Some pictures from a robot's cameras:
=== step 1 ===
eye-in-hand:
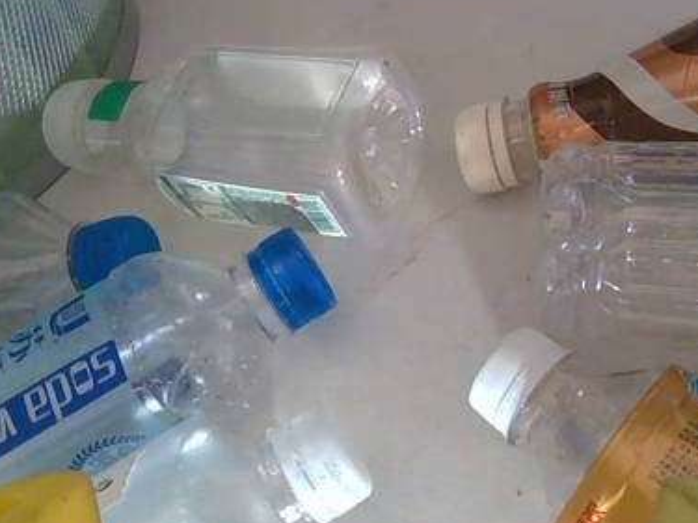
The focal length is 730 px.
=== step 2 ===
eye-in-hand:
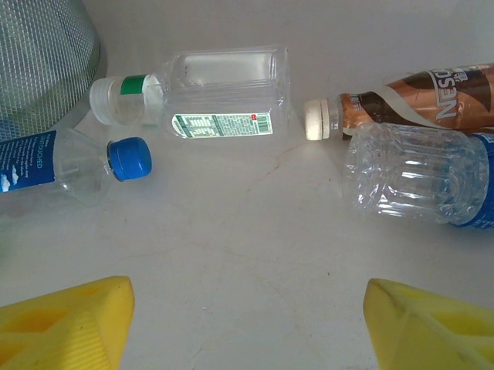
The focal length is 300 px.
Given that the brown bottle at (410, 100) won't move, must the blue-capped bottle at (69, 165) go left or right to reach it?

Right.

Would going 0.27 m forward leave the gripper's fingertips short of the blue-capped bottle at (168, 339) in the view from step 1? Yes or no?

No.

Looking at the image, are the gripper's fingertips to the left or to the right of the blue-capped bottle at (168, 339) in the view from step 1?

Right.

